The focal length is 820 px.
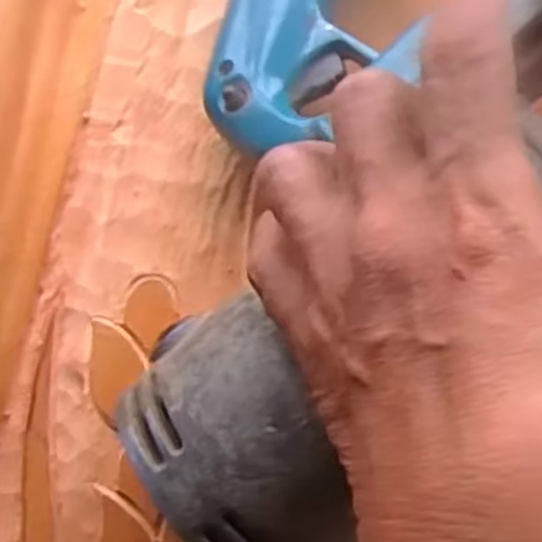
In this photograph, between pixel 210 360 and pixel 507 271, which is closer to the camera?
pixel 507 271

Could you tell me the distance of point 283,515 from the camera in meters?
0.27

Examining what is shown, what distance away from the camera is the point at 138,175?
0.38 m

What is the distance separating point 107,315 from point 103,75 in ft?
0.37

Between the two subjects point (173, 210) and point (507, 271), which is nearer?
point (507, 271)

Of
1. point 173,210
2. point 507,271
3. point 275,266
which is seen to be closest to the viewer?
point 507,271

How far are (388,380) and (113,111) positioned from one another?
0.23 meters

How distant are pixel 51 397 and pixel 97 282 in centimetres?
5.7

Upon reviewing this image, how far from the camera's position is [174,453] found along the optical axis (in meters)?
0.27

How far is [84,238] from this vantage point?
0.38 m

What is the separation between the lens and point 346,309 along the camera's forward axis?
0.22 metres

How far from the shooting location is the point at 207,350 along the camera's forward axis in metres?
0.28

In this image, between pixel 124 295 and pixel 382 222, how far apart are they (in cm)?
18.4

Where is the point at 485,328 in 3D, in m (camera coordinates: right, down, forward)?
(0.050, 0.014, 0.198)

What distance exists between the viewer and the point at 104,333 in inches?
14.69

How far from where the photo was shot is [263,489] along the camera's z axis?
0.27m

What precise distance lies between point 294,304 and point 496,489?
83 mm

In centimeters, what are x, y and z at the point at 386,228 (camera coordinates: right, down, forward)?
(2.9, -1.0, 21.6)

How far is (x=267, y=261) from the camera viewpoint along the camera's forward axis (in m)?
0.26

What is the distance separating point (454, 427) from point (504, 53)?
0.316 ft

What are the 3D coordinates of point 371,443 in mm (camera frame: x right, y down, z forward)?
(25, 44, 212)

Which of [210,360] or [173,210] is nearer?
[210,360]

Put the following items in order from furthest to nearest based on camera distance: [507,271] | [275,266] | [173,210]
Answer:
[173,210] → [275,266] → [507,271]
